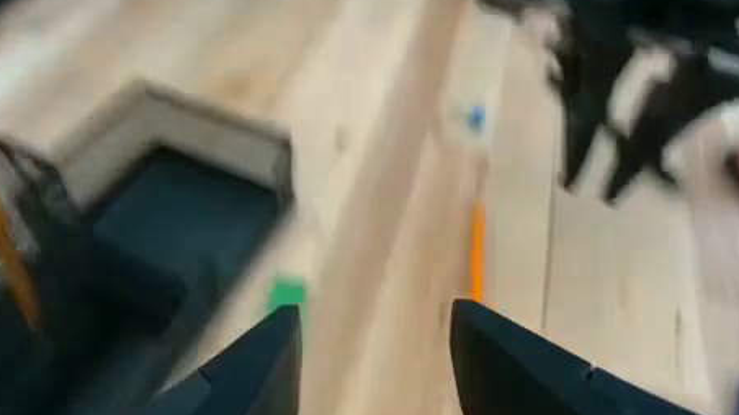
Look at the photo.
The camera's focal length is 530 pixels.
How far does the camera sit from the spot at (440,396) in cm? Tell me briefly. Around 26.0 cm.
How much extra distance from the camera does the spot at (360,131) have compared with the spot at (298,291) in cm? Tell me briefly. That's about 9.5 cm.
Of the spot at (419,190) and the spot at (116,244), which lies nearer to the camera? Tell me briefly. It looks like the spot at (116,244) is nearer.
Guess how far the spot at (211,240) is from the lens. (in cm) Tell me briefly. Roughly 29.6 cm from the viewpoint.
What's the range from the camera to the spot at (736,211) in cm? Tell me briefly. About 38.0 cm.
